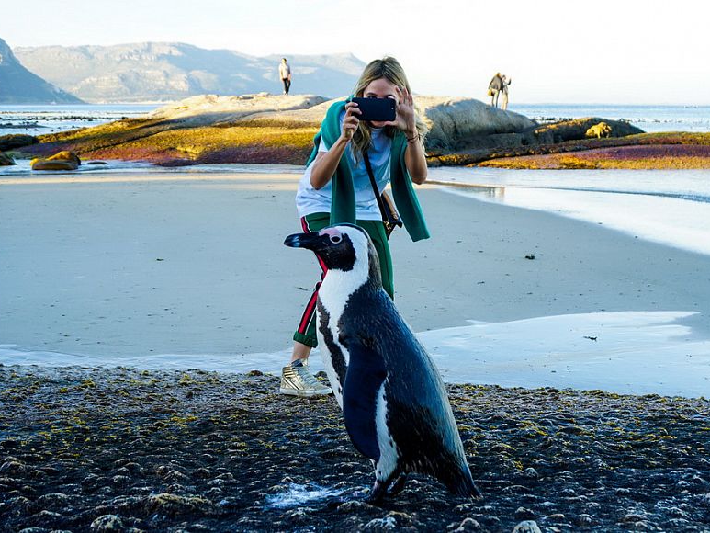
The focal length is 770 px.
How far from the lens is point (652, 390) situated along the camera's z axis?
4695mm

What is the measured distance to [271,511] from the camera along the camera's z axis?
2723 mm

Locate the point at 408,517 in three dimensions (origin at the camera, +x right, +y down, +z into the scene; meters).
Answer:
(0.18, 0.86, 2.61)

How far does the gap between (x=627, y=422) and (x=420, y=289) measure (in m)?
3.30

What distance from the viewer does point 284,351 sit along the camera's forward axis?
5468 mm

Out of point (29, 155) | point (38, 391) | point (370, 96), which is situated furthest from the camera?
point (29, 155)

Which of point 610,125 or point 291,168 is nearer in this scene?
point 291,168

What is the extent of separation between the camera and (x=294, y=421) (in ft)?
12.7

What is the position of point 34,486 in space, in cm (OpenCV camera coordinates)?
(-123, 84, 296)

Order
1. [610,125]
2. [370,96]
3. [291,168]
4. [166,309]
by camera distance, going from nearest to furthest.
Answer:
[370,96]
[166,309]
[291,168]
[610,125]

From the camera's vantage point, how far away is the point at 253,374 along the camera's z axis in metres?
4.88

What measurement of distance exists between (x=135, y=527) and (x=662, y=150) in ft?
77.7

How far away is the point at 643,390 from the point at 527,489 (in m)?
2.08

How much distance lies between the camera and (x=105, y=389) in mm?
4479

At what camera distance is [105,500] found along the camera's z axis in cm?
282

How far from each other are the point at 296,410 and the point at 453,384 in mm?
1091

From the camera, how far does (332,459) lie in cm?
328

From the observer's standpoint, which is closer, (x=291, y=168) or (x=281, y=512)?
(x=281, y=512)

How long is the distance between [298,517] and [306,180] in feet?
6.03

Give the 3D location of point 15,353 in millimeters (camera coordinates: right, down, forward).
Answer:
(-2321, 593, 5274)

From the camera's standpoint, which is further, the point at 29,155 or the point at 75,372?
the point at 29,155

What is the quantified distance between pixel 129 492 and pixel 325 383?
1.84 meters

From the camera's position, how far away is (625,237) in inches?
386
